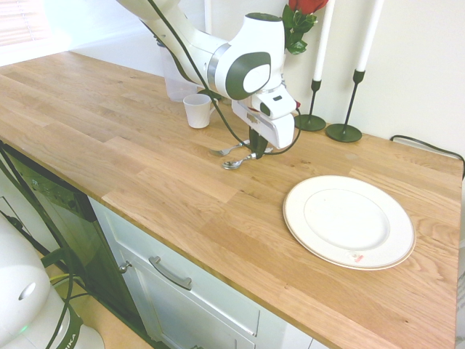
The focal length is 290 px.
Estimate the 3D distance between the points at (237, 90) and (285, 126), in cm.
15.2
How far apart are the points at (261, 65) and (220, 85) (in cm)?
8.0
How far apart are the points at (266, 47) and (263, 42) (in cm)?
1.1
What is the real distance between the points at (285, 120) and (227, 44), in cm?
19.3
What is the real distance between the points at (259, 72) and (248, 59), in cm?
3.4
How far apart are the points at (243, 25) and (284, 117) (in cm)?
19.2
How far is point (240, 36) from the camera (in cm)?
49.8
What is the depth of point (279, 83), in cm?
59.2
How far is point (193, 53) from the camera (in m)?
0.524
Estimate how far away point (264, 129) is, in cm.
64.9
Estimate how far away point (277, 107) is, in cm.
57.8
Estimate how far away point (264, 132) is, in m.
0.656
